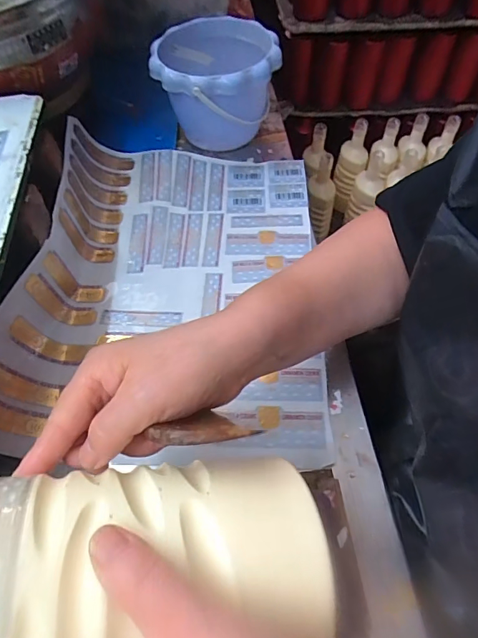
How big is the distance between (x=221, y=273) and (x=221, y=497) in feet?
0.959

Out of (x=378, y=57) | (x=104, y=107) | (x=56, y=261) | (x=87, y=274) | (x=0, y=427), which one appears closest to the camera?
(x=0, y=427)

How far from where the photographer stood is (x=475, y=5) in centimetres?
99.7

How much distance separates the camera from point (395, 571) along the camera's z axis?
0.323 m

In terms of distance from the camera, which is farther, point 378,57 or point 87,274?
point 378,57

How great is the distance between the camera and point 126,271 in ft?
1.597

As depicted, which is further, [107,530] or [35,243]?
[35,243]

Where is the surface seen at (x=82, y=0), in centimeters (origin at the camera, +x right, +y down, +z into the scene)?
(-19.4, -39.6, 54.6)

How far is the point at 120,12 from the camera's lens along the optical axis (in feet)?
2.259

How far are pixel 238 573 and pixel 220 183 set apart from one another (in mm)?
465

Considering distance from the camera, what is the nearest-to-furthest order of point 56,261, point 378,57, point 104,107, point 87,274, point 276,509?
point 276,509, point 56,261, point 87,274, point 104,107, point 378,57

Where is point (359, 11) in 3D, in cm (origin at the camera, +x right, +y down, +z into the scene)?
(28.8, -73.4, 104.9)

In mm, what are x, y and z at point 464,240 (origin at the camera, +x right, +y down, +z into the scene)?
(120, -42, 235)

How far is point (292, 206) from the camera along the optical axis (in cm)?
53.3

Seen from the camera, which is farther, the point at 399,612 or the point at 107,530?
the point at 399,612

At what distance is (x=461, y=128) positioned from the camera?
112.6cm

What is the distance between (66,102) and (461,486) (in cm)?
56.5

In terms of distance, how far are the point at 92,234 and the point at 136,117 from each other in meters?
0.253

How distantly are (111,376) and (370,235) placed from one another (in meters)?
0.228

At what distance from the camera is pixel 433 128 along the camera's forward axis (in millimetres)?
1161

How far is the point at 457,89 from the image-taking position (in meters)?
1.209

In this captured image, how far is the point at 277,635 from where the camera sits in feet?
0.597

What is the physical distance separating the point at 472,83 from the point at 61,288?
1.261 meters
